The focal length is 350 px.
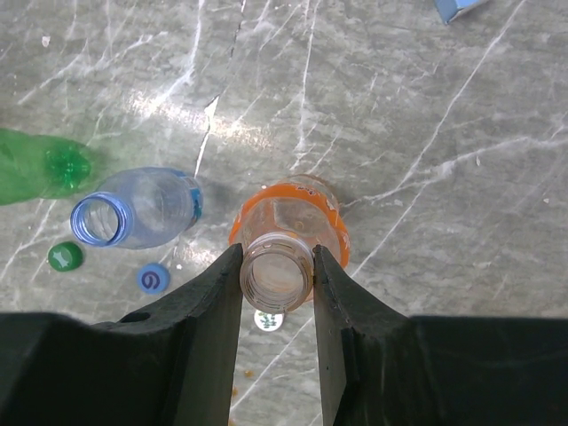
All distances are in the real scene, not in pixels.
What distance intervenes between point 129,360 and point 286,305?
0.093m

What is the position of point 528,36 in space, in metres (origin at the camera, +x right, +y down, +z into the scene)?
(0.218, -0.160, 0.316)

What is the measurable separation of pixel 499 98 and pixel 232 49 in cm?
25.5

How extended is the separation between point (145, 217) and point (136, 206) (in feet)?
0.041

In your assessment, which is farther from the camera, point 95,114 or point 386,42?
point 95,114

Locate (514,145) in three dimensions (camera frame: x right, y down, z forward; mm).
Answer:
(213, -63, 329)

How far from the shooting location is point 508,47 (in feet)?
1.045

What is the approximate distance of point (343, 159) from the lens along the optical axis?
33.9cm

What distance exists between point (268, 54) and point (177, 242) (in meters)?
0.207

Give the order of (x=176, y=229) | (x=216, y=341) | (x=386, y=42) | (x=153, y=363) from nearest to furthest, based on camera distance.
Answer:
(x=153, y=363), (x=216, y=341), (x=176, y=229), (x=386, y=42)

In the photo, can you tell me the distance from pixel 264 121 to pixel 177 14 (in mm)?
130

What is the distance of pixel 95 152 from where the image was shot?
351mm

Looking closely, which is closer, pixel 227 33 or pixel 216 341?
pixel 216 341

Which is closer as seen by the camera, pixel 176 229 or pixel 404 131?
pixel 176 229

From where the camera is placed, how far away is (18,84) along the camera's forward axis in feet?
1.137

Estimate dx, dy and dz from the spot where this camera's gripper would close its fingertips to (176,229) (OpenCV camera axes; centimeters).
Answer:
(-8.3, -0.4, 12.1)

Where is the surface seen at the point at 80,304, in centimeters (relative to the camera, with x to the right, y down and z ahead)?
(-22.6, 10.1, 37.3)

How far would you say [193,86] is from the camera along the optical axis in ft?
1.108

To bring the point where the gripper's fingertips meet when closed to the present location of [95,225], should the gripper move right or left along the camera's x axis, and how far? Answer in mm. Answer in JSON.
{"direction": "left", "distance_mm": 105}

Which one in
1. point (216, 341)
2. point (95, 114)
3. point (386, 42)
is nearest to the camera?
point (216, 341)

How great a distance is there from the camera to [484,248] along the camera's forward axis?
34.2 cm

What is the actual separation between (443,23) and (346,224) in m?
0.206

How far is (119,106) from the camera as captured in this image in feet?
1.128

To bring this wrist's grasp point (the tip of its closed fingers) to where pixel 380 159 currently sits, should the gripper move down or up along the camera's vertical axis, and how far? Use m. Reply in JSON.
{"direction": "up", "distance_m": 0.069}

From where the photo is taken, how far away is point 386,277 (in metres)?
0.351

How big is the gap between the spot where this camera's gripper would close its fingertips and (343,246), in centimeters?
5.9

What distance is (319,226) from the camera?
18.2 centimetres
